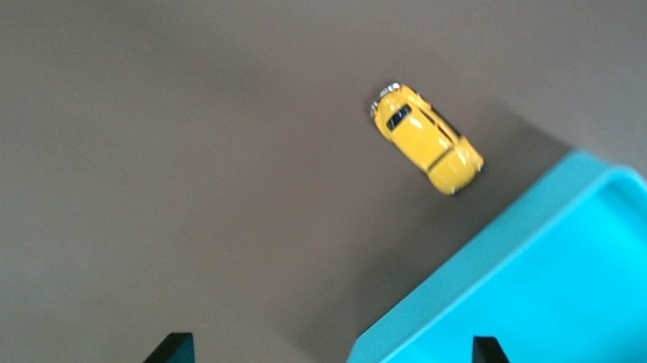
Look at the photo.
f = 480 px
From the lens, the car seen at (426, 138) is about 39.9 cm away.
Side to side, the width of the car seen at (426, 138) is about 4.4 cm.
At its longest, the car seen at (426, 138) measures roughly 11.1 cm.
